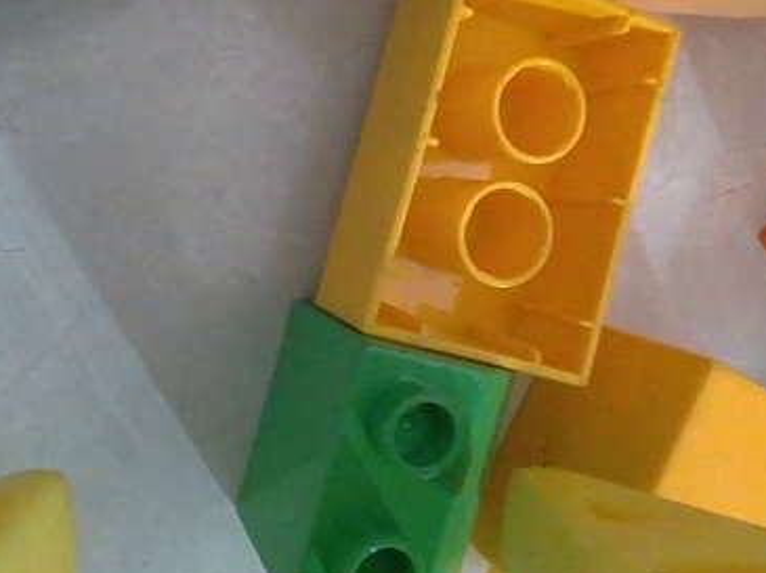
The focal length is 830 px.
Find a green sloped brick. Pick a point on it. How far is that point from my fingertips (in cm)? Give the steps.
Where the fingertips would meet: at (288, 513), depth ≈ 9.3 cm
Green sloped brick: at (362, 483), depth ≈ 9.1 cm
Ahead = object depth − fingertip depth = 9.1 − 9.3 = -0.2 cm
Right of the fingertips ≈ 0.8 cm
Down from the fingertips ≈ -0.4 cm
Total distance = √(ahead² + right² + down²) = √((-0.2)² + 0.8² + (-0.4)²) = 0.9 cm
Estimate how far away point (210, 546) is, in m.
0.116
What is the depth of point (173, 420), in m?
0.114
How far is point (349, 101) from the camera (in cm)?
11.8
